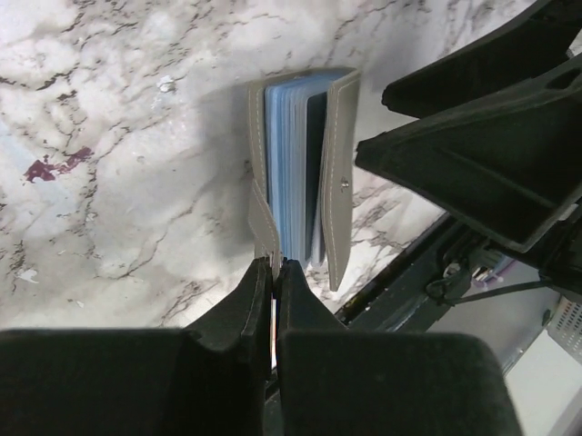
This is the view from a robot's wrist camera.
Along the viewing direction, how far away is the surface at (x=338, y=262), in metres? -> ~0.186 m
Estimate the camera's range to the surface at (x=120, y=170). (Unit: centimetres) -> ~15.7 cm
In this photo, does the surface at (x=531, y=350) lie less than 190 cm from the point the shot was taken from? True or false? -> true
